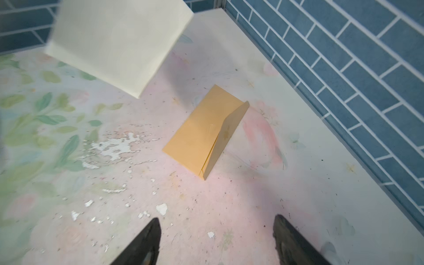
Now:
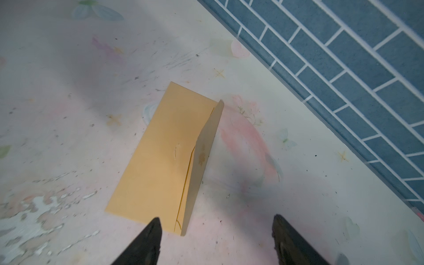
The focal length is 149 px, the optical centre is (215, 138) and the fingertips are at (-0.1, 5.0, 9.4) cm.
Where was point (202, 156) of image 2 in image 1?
[226, 134]
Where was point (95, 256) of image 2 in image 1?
[152, 172]
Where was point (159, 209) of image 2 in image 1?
[192, 159]
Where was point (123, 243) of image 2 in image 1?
[168, 171]
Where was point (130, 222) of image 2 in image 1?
[174, 161]
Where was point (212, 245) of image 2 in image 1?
[222, 194]
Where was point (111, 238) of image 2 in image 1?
[162, 166]
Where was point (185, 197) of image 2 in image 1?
[209, 157]
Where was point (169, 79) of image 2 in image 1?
[214, 82]
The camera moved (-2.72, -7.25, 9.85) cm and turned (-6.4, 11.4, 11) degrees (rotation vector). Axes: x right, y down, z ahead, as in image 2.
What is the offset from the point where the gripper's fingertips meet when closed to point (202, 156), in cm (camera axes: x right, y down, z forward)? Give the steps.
Match in image 1: (226, 134)
Lens distortion: small
Corrected for the turn = (226, 134) rotated by (6.4, -11.4, -11) degrees = (194, 118)
Shift in y = 118 - 156 = -38 px
Pixels from centre = 118 - 138 = -20 px
Depth = (focal length * move down - pixels from centre * move ahead) / shift = (149 * (-7.25) - (-20) * 9.85) / (-38) = (-1080.25 - (-197)) / (-38) = -883.25 / (-38) = 23.2 cm
Right of the camera: about -2.1 cm
Down from the camera: about 2.6 cm
From the fingertips = (right, down, depth) - fingertips = (-2.1, 2.6, 23.2) - (-0.1, 5.0, 9.4) = (-2.0, -2.4, 13.8) cm
If I closed now, would that point be between the fingertips? no
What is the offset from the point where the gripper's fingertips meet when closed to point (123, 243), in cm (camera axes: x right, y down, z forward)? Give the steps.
Match in image 1: (168, 171)
Lens distortion: small
Corrected for the turn = (168, 171) rotated by (6.4, -11.4, -11) degrees = (141, 168)
Shift in y = 168 - 243 = -75 px
Pixels from centre = 168 - 138 = 30 px
Depth = (focal length * move down - pixels from centre * move ahead) / shift = (149 * (-7.25) - 30 * 9.85) / (-75) = (-1080.25 - 295.5) / (-75) = -1375.75 / (-75) = 18.3 cm
Right of the camera: about -11.3 cm
Down from the camera: about 11.9 cm
From the fingertips = (right, down, depth) - fingertips = (-11.3, 11.9, 18.3) - (-0.1, 5.0, 9.4) = (-11.2, 6.9, 8.9) cm
If I closed now, would that point be between the fingertips? no
